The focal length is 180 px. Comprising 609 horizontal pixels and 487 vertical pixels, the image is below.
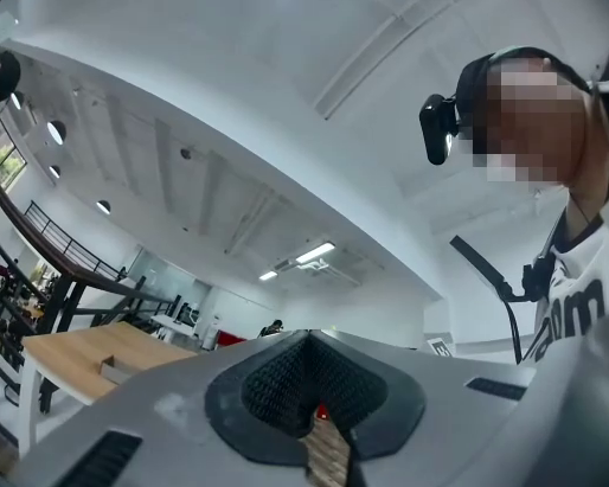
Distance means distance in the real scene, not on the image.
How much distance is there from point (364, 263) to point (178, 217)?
6287 millimetres

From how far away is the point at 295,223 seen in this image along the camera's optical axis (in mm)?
4024

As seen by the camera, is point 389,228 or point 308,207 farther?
point 389,228

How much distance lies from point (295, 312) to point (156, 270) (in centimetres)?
552.3

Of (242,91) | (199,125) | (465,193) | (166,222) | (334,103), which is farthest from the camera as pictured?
(166,222)

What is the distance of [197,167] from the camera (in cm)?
344.3

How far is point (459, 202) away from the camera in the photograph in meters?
2.168

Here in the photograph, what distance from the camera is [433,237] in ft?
8.706

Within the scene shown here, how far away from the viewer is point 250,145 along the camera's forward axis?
3.887ft

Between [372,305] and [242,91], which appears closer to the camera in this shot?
[242,91]

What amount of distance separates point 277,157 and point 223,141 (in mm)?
422

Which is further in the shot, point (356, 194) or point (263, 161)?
point (356, 194)

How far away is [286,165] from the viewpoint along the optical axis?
1.310 metres

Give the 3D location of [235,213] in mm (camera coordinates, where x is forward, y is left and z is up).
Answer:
(4485, 1816, 779)

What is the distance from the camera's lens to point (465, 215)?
2.236 meters

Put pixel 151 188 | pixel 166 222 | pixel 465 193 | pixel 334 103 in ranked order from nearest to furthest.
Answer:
pixel 334 103 → pixel 465 193 → pixel 151 188 → pixel 166 222

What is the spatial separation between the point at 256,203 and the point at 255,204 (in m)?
0.071

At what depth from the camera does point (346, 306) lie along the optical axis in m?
4.169

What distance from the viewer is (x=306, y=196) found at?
1401 millimetres

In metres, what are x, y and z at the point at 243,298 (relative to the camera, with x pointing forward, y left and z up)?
(6.188, 2.224, -1.992)

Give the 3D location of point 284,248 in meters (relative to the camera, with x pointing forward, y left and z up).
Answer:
(5.098, 0.560, -0.136)

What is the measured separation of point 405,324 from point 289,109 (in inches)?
141.73

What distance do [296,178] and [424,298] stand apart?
104.87 inches
